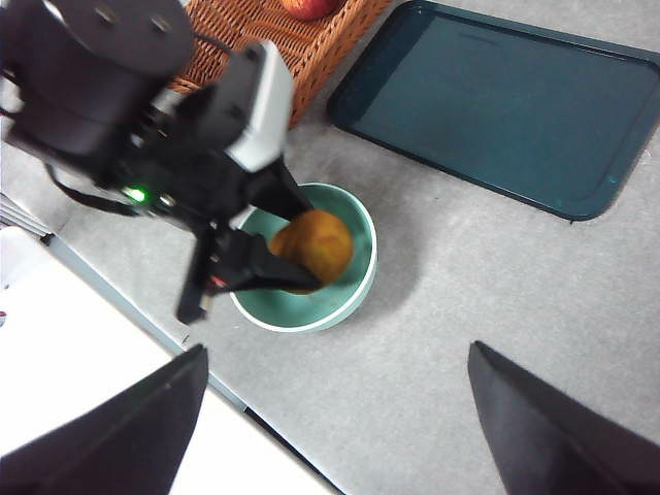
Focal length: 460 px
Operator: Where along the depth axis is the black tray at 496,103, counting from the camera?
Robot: Around 407 millimeters.
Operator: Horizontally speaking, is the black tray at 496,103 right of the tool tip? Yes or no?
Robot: yes
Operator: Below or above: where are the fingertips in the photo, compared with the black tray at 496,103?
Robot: Below.
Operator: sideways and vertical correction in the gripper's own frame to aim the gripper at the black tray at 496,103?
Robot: Right: 138 millimeters / up: 41 millimeters.
